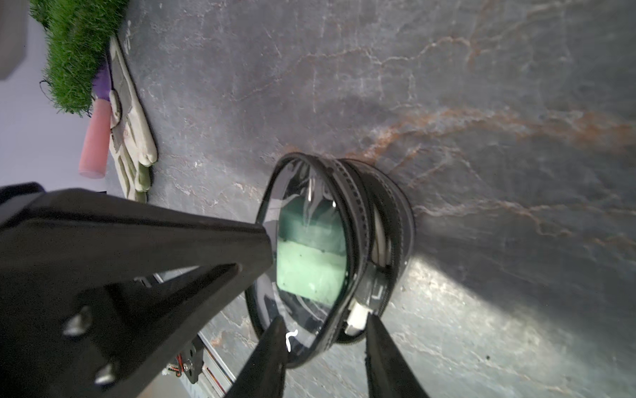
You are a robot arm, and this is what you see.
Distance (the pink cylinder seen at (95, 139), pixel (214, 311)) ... 34.3 cm
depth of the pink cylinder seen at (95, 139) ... 31.2 cm
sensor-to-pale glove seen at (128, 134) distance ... 32.0 cm
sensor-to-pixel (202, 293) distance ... 9.5 cm
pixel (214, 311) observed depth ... 9.8 cm
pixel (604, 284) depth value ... 8.2 cm
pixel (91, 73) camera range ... 33.8 cm
